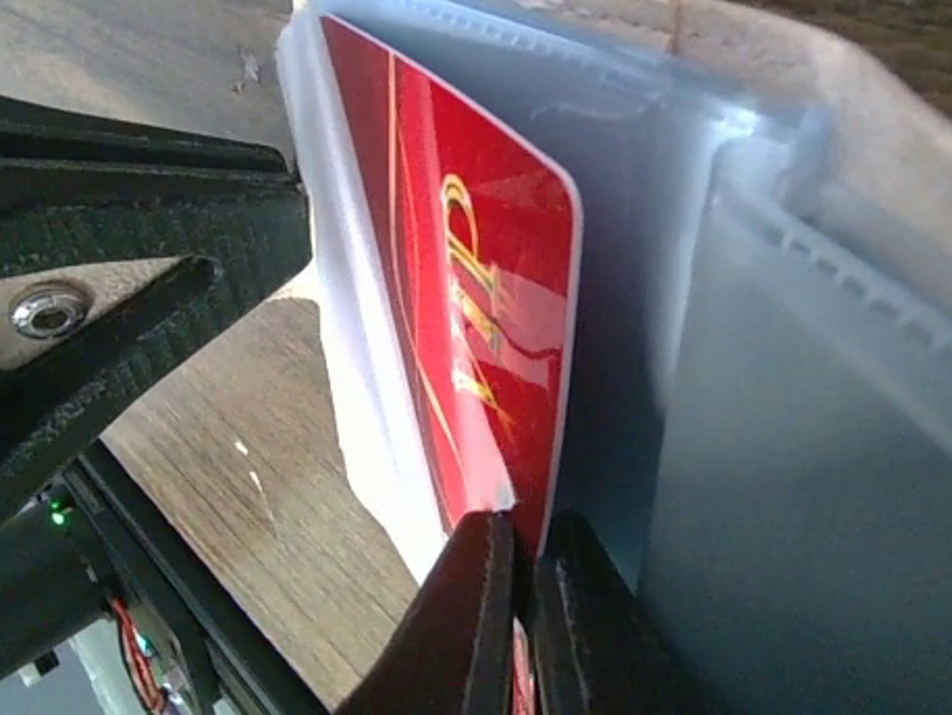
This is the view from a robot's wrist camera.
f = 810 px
1. Find the gripper displacement, left-right and up-down in the camera view, that aligns it with the red card.
Left 0.5 centimetres / up 3.9 centimetres
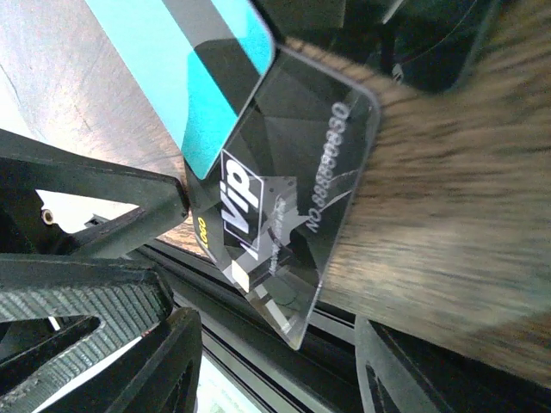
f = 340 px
2. Find the gripper displacement, left-right and up-down in the camera view, that aligns it with the black card near (270, 206).
Left 0.2 centimetres / up 4.1 centimetres
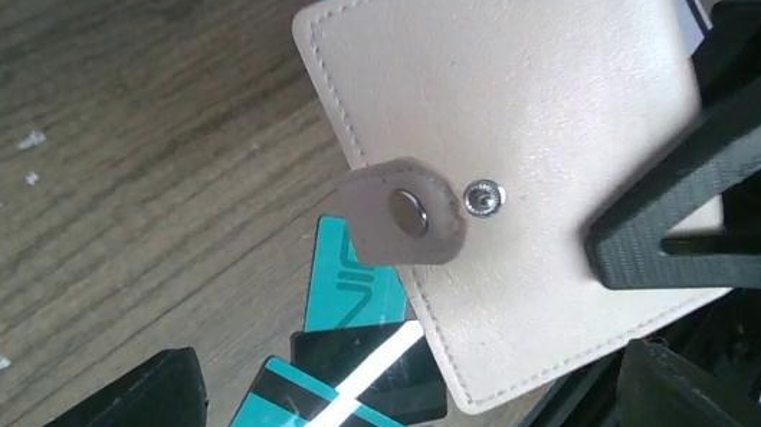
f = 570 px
3. Find the gripper displacement, left-right and up-down in the camera view, that aligns it with the card holder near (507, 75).
Right 2.0 centimetres / up 4.1 centimetres
